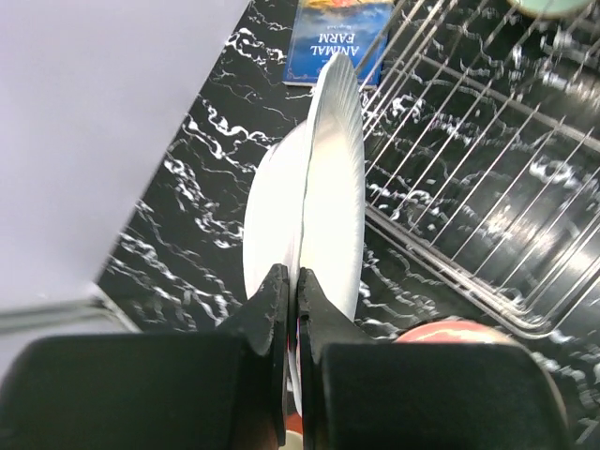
Judging by eye, the spot at pixel (185, 131) is 630 mm from the camera.
Between the spot at pixel (51, 187) and the spot at pixel (527, 364), the distance is 619 mm.
The spot at pixel (319, 304) and the spot at pixel (185, 131) are 596 mm apart.
The spot at pixel (388, 179) lies at a distance from the spot at pixel (114, 70) of about 402 mm.
The distance from the camera to the spot at pixel (319, 304) is 104 mm.
Measured from the camera, the farther of the spot at pixel (527, 364) and the spot at pixel (388, 179) is the spot at pixel (388, 179).
